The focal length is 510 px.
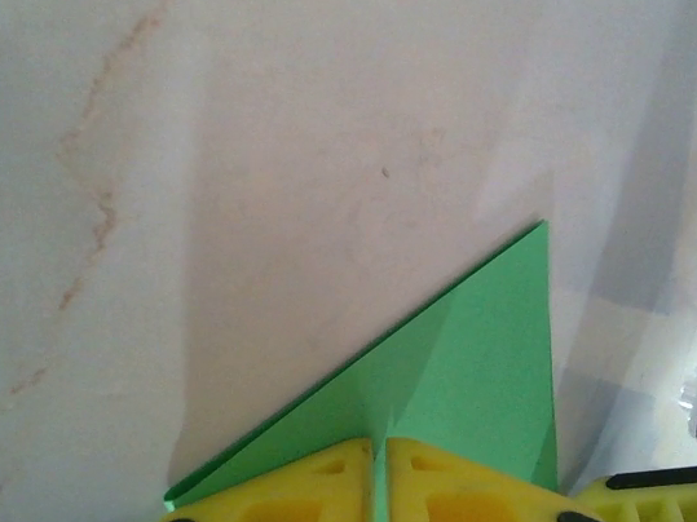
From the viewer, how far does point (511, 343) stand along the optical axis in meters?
0.121

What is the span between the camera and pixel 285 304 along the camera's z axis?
75 millimetres

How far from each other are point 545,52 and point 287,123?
0.068 m

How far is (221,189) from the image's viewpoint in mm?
65

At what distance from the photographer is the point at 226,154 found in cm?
6.5

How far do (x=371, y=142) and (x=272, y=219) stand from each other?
0.070 ft

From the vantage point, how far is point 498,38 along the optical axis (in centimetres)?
9.6

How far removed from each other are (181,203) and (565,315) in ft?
0.372

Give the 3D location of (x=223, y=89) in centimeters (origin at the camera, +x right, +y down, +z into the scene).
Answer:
(-1.5, -2.1, 6.3)

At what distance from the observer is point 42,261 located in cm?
5.4

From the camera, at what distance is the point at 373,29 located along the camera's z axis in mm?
76

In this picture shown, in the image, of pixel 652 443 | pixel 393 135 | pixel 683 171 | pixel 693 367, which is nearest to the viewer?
pixel 393 135

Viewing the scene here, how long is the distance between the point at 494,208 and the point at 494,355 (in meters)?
0.035

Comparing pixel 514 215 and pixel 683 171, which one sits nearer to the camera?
pixel 514 215

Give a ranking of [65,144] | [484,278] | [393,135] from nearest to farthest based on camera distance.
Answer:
[65,144]
[393,135]
[484,278]

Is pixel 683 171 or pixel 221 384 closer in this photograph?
pixel 221 384

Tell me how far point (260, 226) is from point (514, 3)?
6.8 cm

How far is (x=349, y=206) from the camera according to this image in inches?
3.15

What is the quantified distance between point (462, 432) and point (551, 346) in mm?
40

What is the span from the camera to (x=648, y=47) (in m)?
0.141

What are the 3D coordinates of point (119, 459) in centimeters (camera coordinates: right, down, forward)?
(-2.8, 2.5, 6.3)

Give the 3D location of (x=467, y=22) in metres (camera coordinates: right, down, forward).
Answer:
(0.021, -0.042, 0.089)

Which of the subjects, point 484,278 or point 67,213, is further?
point 484,278
